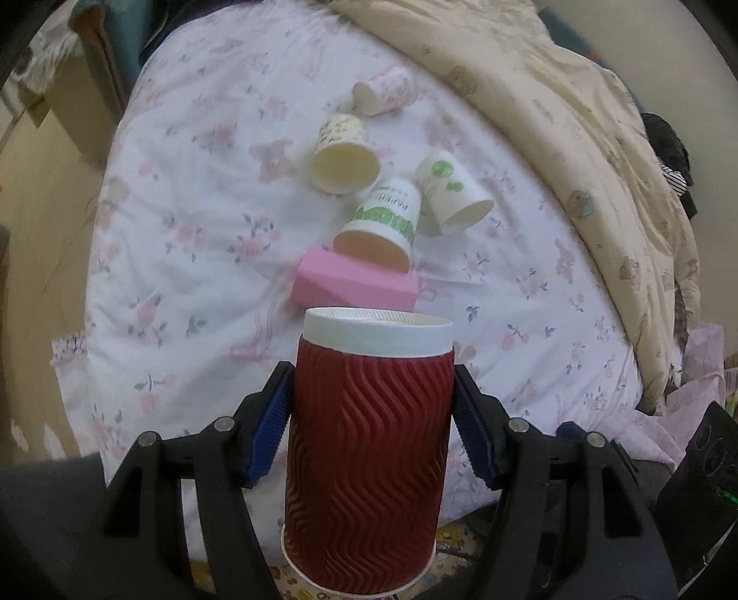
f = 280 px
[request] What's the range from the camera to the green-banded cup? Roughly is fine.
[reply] 23cm.
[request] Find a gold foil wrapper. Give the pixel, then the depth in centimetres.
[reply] Gold foil wrapper not found.
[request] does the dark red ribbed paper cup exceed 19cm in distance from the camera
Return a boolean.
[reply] False
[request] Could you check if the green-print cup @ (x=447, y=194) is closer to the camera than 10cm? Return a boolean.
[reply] False
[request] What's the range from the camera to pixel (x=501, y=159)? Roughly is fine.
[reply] 37cm.
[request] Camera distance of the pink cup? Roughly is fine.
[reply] 22cm.
